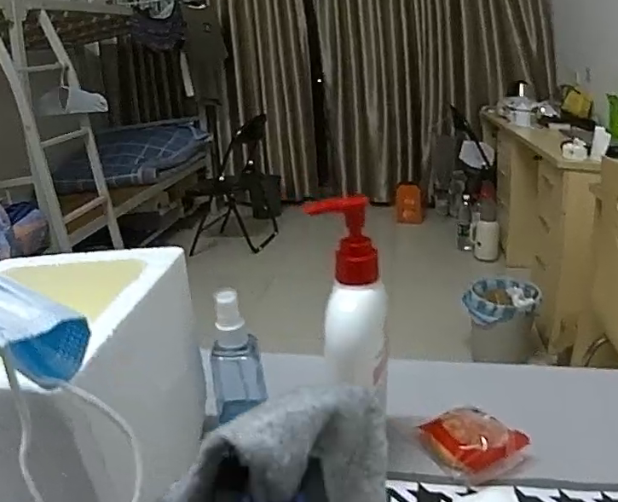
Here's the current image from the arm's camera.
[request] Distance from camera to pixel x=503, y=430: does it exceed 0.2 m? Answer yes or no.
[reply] Yes
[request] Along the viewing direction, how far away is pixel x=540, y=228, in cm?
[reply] 192.1 cm
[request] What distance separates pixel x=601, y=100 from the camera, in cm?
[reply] 244.0 cm
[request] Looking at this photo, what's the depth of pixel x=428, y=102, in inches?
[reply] 140.1 in
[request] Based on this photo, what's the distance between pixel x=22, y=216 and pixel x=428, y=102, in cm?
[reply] 276.7 cm
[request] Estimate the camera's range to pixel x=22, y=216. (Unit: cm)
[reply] 180.5 cm
